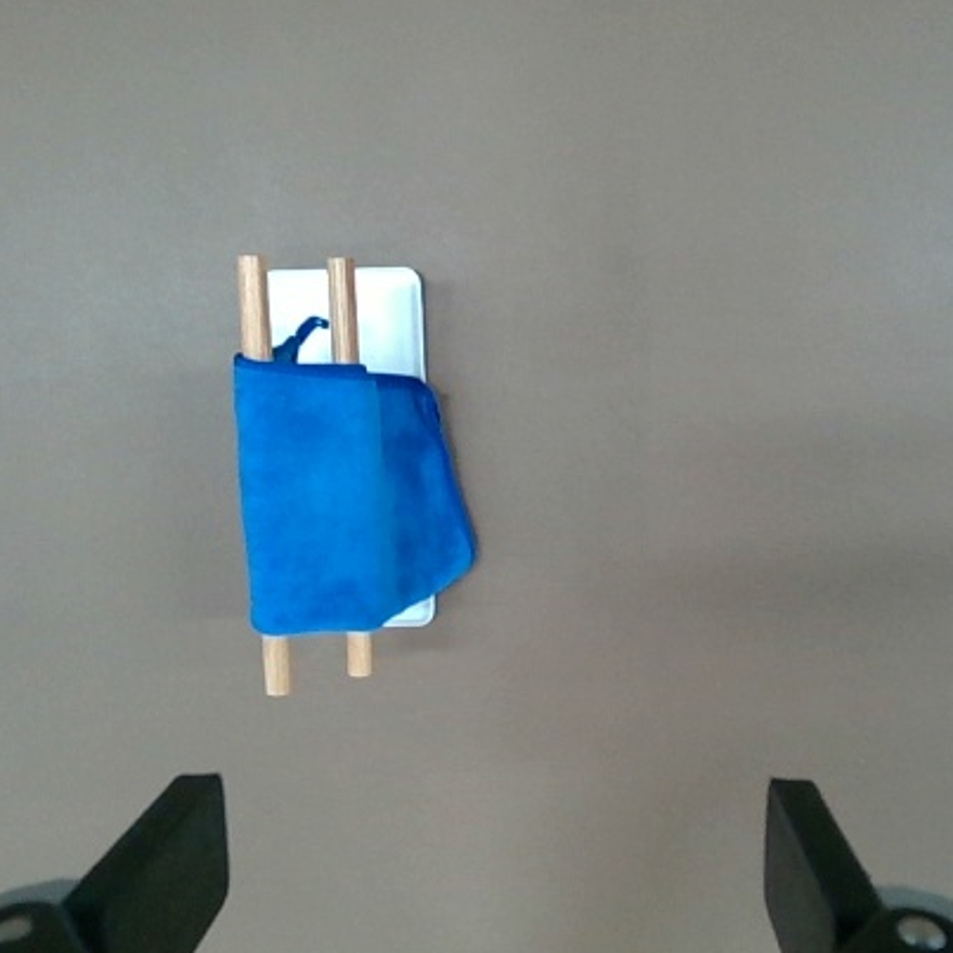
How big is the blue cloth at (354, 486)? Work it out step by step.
Physical span ≈ 15.1 cm
Edge pixels: (345, 365), (366, 629)
Span in the image = √((366 - 345)² + (629 - 365)²) = 265 px
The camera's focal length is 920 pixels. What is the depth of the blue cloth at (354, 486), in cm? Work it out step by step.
Depth = focal length · physical span / span in the image = 920 · 15.1 / 265 = 52.4 cm
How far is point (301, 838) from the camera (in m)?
0.671
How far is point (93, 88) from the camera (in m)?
0.593
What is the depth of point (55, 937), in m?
0.104
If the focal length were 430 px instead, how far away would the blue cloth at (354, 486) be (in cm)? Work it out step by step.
Depth = focal length · physical span / span in the image = 430 · 15.1 / 265 = 24.5 cm
